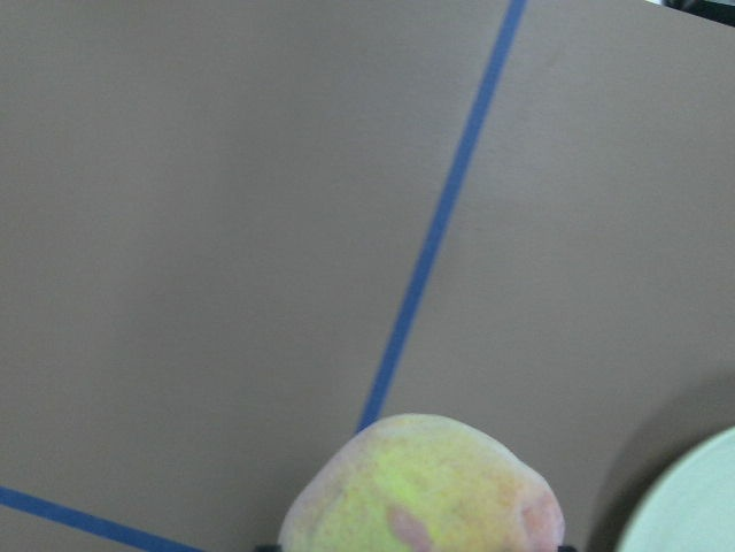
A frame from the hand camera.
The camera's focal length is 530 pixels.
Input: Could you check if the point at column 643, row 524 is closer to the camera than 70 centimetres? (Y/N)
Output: Y
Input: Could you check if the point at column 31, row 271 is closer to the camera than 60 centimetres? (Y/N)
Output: Y
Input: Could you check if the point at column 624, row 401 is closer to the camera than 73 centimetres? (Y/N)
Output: Y
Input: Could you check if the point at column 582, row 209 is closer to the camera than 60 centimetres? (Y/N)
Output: Y
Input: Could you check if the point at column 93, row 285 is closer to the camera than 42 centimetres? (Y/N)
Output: Y
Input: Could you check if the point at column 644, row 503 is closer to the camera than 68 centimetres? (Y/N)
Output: Y
